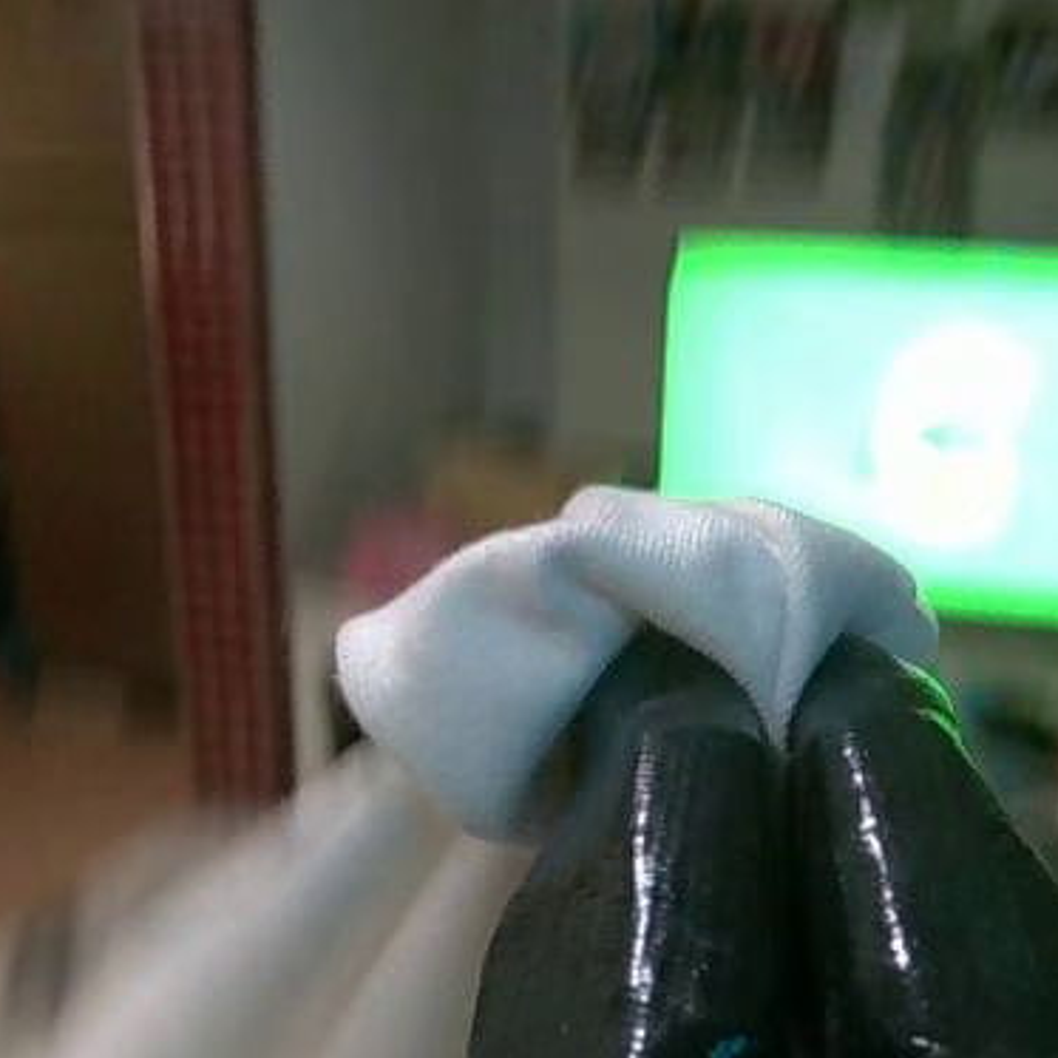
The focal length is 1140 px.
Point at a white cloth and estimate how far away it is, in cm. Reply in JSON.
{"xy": [469, 673], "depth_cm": 9.4}
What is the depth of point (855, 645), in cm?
8.8
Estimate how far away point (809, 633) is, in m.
0.087
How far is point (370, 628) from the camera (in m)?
0.101
